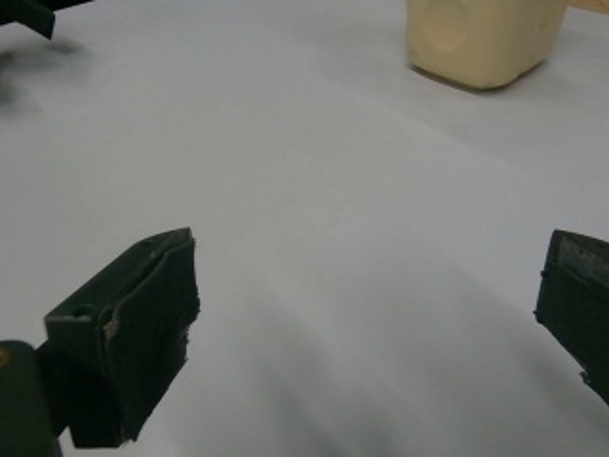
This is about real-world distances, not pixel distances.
[INFO] measured distance pixel <170, 256> to pixel <225, 63>: 29.5 centimetres.
[INFO] depth to pixel <417, 191>: 20.7 centimetres.
[INFO] 3D dist pixel <495, 231> to pixel <216, 212>: 13.6 centimetres.
[INFO] spatial distance pixel <417, 191> to pixel <444, 138>: 5.0 centimetres.
[INFO] closer: pixel <396, 393> or pixel <216, 212>: Pixel <396, 393>.
[INFO] nearer item, pixel <225, 63> vs pixel <444, 138>: Pixel <444, 138>.
